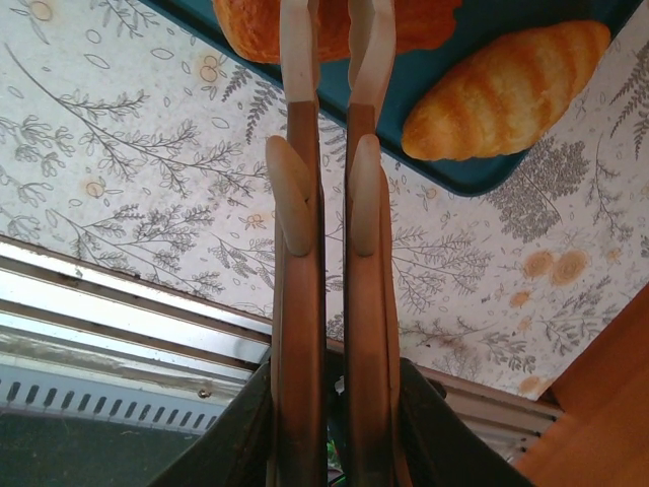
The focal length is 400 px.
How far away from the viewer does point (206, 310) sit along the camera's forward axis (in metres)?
0.28

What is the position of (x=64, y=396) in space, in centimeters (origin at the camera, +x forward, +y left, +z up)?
(28.2, 18.9, -10.7)

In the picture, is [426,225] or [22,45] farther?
[426,225]

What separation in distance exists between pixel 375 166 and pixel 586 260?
0.39 meters

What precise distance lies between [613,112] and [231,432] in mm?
361

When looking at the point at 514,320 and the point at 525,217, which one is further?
the point at 514,320

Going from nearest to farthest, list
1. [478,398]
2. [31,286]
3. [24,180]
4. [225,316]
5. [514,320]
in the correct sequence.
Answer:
[24,180] < [31,286] < [225,316] < [514,320] < [478,398]

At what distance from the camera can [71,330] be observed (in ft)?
0.86

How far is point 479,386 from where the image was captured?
0.43 m

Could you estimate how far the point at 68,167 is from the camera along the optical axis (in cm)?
21.7

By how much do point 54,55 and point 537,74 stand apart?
9.85 inches

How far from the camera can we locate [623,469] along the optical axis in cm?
42.9

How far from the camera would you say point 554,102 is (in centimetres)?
22.3

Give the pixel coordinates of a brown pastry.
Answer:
(421,24)

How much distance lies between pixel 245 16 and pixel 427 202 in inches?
7.28

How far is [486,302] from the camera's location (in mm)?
365

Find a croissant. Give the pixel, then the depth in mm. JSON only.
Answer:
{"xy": [507, 91], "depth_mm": 216}

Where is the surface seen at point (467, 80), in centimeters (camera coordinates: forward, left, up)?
(22.2, -8.0, 9.4)

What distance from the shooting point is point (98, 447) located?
31.2 cm
